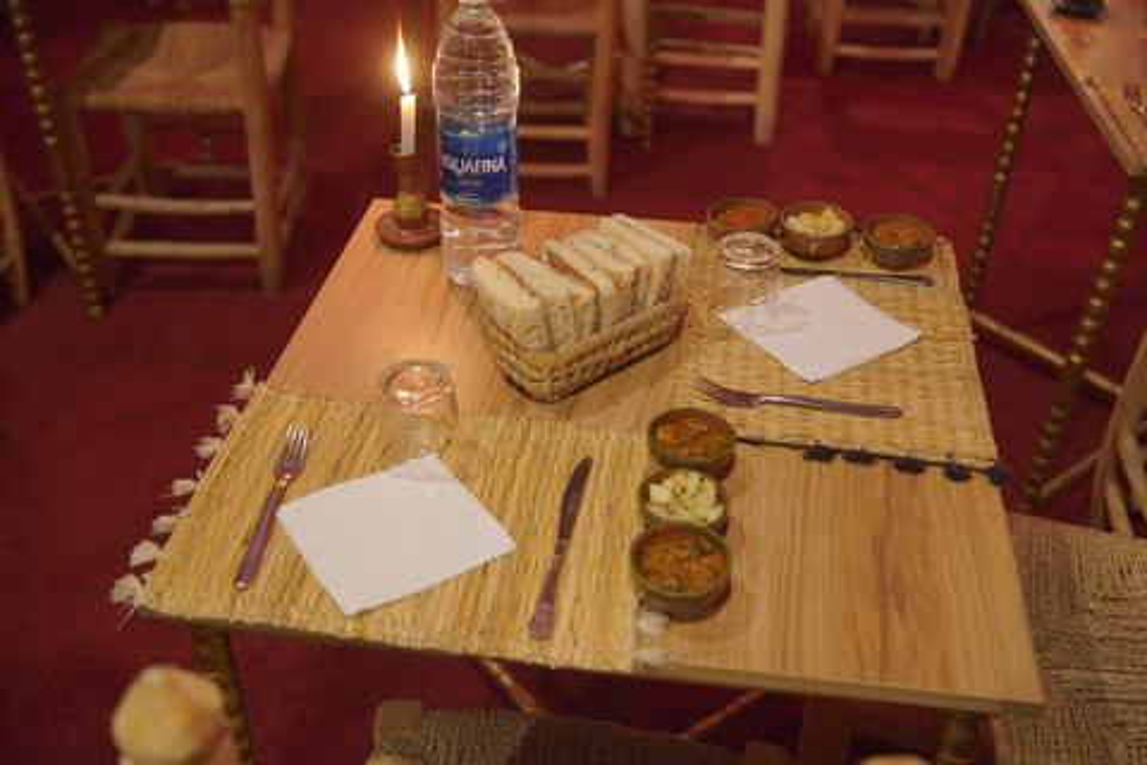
How far away from the viewer does the metal knife located at (560, 551) sit? Tell me briefly.
Close to 1.6 m.
Checking: how far is the woven placemat located at (450, 606) from my camera right now? Answer in a sentence.
It's about 1.5 m away.
Which object lies further away from the lens, the surface at (921, 591) or the lit candle located at (405, 99)? Answer in a sentence.
The farther one is the lit candle located at (405, 99).
Determine the distance from the woven placemat located at (450, 606) to the lit candle located at (405, 99). Answer in a sentence.
They're about 0.7 m apart.
Find the depth of the wicker basket located at (586, 352). Answer in a sentence.
It's about 1.7 m away.
What's the depth to the folded napkin located at (393, 534)? Answer in a sentence.
The depth is 1.6 m.
Please determine whether the surface at (770, 637) is closer to the camera than the surface at (835, 261). True or false?
true
How far from the camera would you say the metal fork located at (789, 400) is? Answer in a sentence.
The metal fork located at (789, 400) sits about 1.7 m away.
